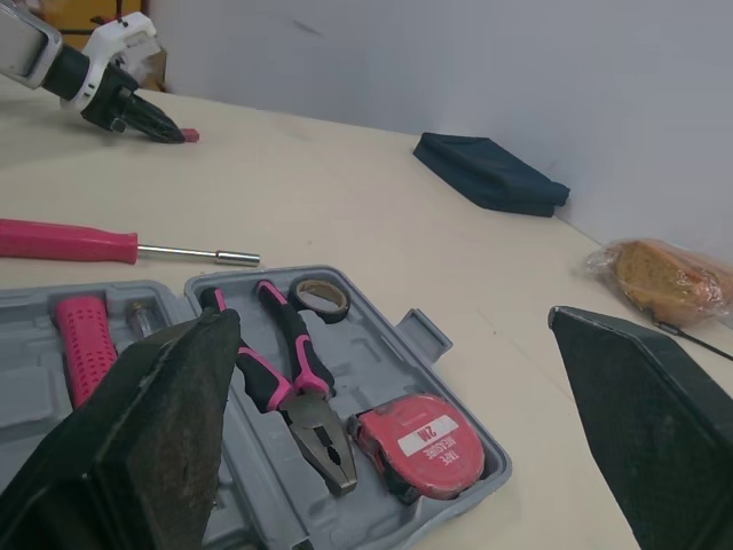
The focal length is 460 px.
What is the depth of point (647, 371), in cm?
6.8
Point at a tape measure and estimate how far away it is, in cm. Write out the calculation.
Location: (424, 447)
Opposite edges: (391, 401), (455, 495)
Span in the image = sqrt((455 - 391)^2 + (495 - 401)^2) = 114 px
Real span ≈ 5.6 cm
Depth = focal length * real span / span in the image = 460 * 5.6 / 114 = 22.6 cm
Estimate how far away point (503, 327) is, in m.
0.421
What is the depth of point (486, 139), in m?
0.911
